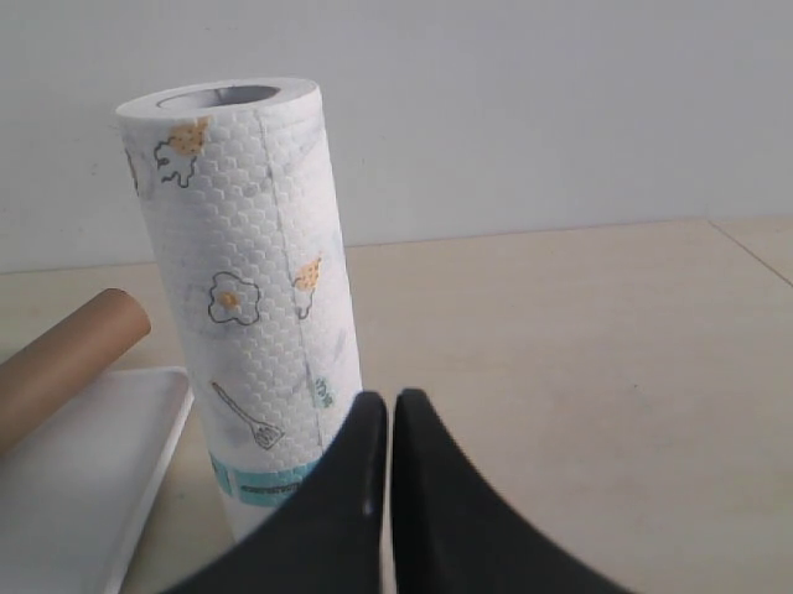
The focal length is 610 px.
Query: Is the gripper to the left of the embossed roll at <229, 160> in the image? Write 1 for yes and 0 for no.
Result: 0
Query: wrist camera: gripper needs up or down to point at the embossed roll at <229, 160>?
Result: up
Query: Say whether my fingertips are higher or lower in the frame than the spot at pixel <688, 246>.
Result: lower
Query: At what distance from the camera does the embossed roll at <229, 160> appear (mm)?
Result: 222 mm
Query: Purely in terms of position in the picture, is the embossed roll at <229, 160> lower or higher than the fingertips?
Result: higher
